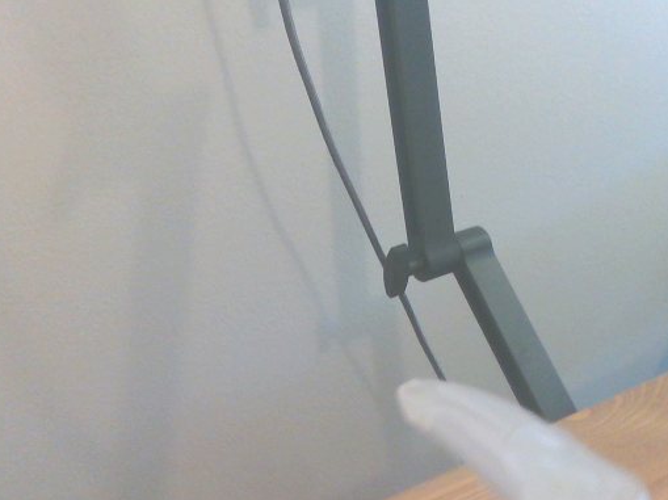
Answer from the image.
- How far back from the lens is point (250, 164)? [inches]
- It's about 27.2 inches away.
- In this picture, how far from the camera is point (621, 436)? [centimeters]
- The camera is 41.5 centimeters from point (621, 436).
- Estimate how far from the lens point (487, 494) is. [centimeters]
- That's 37.4 centimeters.
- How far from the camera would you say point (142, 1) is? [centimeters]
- Looks like 60.0 centimeters.
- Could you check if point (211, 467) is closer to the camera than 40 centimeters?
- no
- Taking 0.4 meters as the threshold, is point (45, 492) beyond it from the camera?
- yes
